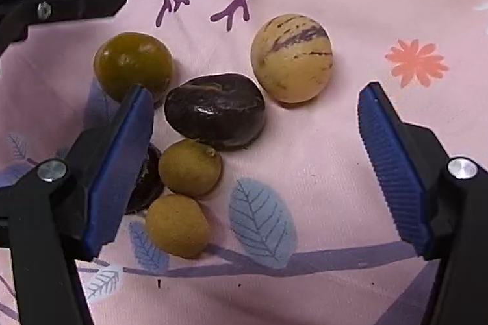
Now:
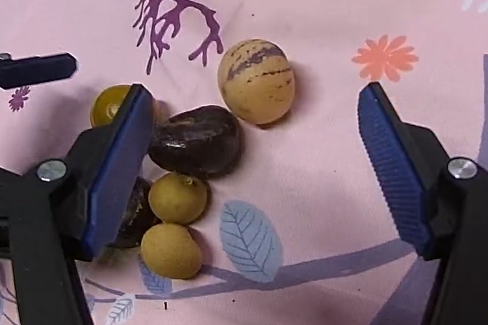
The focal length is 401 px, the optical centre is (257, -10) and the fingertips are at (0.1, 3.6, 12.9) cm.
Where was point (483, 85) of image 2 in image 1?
out of view
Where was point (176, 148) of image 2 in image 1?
[208, 115]
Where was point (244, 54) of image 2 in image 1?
[293, 28]
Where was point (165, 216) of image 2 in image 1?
[176, 186]
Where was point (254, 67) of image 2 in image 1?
[303, 44]
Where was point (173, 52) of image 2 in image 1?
[193, 8]
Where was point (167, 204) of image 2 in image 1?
[186, 172]
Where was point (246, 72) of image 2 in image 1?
[294, 47]
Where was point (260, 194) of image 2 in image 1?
[279, 176]
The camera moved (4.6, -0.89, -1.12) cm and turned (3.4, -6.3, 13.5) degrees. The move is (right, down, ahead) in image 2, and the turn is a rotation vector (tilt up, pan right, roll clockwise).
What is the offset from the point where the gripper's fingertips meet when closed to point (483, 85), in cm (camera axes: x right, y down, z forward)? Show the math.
Same point in image 1: out of view, so can't triangulate
Depth by eye ≈ 16.0 cm
Right of the camera ≈ 10.4 cm
Down from the camera ≈ 4.4 cm
From the fingertips = (right, down, depth) - fingertips = (10.4, 4.4, 16.0) - (0.1, 3.6, 12.9) = (10.3, 0.8, 3.1) cm
Between the fingers? no
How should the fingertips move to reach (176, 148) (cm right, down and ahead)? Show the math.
Same point in image 1: (208, 115)
Lens distortion: significant, but it mostly cancels in the depth
With the camera's turn undone = (208, 115) rotated by (-3.4, 6.3, -13.5) degrees = (285, 144)
Shift in x = 285 - 176 = 109 px
Pixels from centre = 285 - 257 = 28 px
Depth = (focal length × move right - pixels from centre × move ahead) / shift = (401 × 4.6 - 28 × (-1.12)) / 109 = (1844.6 - (-31.36)) / 109 = 1875.96 / 109 = 17.2 cm
Right of the camera ≈ -3.8 cm
Down from the camera ≈ 7.3 cm
From the fingertips = (right, down, depth) - fingertips = (-3.8, 7.3, 17.2) - (0.1, 3.6, 12.9) = (-3.9, 3.7, 4.3) cm
Between the fingers? no
